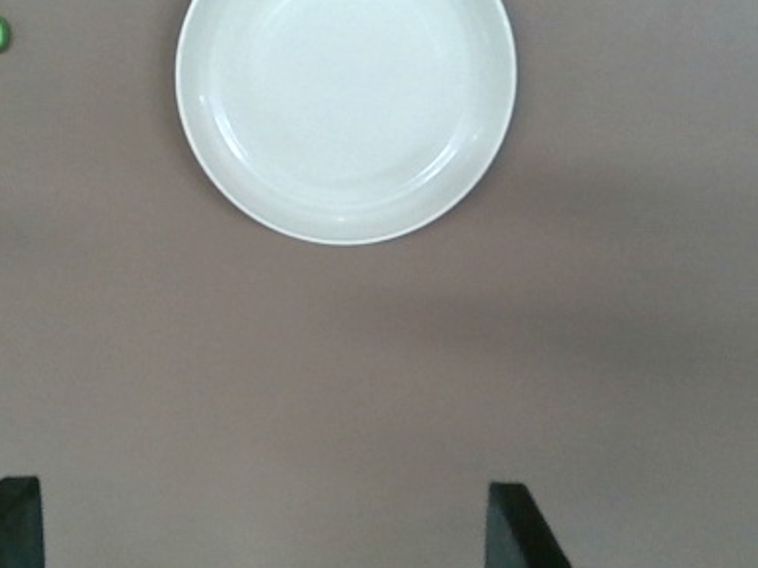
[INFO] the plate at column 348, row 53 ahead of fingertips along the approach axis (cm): 30.8
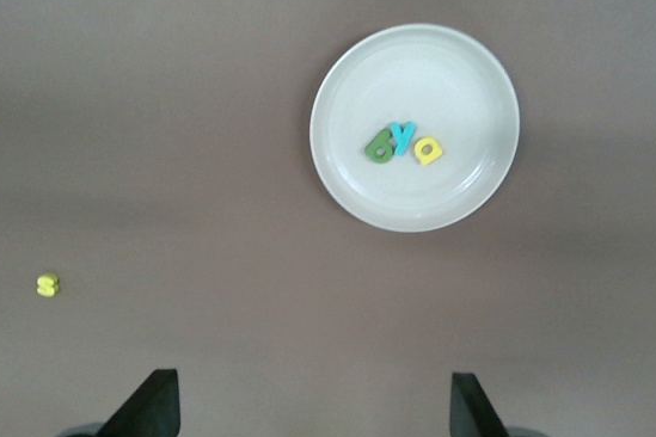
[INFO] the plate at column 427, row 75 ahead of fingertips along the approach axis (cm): 29.4
